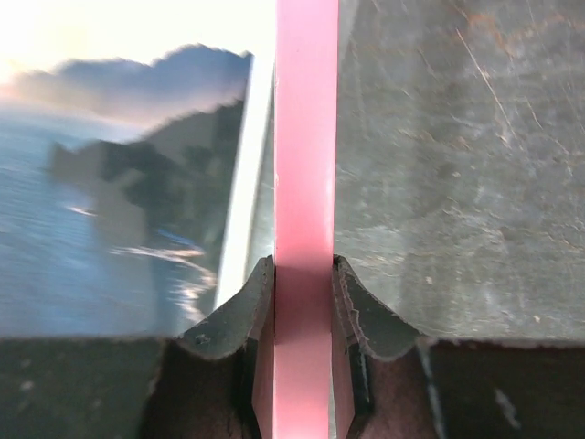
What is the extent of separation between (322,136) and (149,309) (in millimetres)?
256

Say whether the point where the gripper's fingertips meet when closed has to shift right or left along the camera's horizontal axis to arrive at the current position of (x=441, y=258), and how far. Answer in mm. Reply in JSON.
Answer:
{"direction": "right", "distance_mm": 98}

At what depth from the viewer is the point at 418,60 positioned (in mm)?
270

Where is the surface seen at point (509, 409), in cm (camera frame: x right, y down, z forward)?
(1.7, 1.4, 2.9)

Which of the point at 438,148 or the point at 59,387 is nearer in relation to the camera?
the point at 59,387

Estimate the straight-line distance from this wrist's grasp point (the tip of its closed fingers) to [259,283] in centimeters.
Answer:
3.9

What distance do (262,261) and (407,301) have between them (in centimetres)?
17.0

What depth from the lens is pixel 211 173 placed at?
310 millimetres

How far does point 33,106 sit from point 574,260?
442 mm

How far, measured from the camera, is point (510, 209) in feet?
0.838

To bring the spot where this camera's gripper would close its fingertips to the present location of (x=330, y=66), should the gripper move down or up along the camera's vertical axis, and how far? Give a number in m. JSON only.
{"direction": "up", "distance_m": 0.066}

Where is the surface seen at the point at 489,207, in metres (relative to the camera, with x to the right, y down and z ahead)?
(0.132, -0.008, 0.259)

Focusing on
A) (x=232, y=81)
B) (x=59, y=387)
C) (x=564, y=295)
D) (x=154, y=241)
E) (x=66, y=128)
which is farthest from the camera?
(x=66, y=128)

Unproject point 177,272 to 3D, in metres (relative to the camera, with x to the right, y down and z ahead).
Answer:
(-0.091, 0.042, 0.319)

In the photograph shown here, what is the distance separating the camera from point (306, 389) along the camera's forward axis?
13.5cm

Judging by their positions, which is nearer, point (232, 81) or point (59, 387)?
point (59, 387)

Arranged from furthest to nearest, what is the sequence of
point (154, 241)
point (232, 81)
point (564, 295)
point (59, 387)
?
point (154, 241) > point (232, 81) > point (564, 295) > point (59, 387)

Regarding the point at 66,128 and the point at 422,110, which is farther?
the point at 66,128

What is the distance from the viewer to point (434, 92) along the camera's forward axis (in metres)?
0.267

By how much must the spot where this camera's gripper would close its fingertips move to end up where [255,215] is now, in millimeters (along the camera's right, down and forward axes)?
(-33, -20, 154)

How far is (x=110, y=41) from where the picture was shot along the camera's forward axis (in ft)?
1.089

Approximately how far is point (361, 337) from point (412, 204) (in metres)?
0.211

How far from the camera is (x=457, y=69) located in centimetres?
26.3

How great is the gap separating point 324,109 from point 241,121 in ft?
0.613

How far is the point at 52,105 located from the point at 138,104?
8.6 cm

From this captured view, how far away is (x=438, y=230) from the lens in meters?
0.268

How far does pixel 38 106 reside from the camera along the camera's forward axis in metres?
0.353
